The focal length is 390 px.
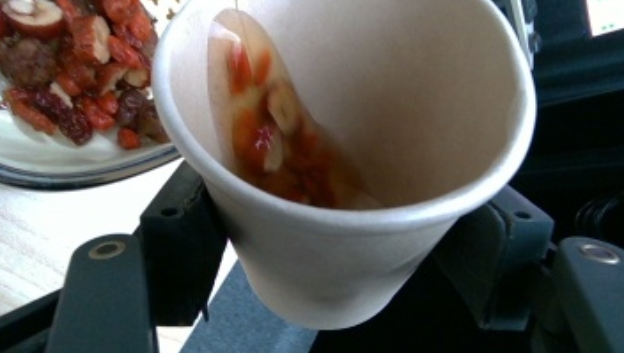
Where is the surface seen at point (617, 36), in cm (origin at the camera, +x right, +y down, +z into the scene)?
(112.9, -51.9, 145.3)

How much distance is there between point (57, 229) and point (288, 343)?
1119mm

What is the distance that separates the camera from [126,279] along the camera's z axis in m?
0.060

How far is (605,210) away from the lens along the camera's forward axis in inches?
40.73

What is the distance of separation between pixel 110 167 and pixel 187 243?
0.188ft

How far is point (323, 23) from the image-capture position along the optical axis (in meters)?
0.093

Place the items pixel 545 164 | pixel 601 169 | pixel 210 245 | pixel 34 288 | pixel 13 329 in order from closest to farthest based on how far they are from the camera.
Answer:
pixel 13 329 → pixel 210 245 → pixel 34 288 → pixel 601 169 → pixel 545 164

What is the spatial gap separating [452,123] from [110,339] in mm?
76

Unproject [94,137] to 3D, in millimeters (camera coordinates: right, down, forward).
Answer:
(-76, -14, 131)

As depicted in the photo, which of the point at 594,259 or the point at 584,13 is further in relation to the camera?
the point at 584,13

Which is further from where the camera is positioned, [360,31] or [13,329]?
[360,31]

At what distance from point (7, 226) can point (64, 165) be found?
0.121m

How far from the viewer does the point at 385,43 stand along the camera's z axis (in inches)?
3.68

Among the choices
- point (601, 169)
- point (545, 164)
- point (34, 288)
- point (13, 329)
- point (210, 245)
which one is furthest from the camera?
point (545, 164)

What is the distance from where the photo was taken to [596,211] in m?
1.044

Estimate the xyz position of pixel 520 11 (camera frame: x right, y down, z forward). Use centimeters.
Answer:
(64.1, -51.0, 119.7)

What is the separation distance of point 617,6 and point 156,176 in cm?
176.3

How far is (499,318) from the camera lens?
0.079 m

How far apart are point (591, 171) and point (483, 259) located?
118.6 cm

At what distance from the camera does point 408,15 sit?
8.7cm

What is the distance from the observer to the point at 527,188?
1.134 m

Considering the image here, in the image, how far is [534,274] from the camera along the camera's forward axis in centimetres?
7.4

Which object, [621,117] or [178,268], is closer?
[178,268]
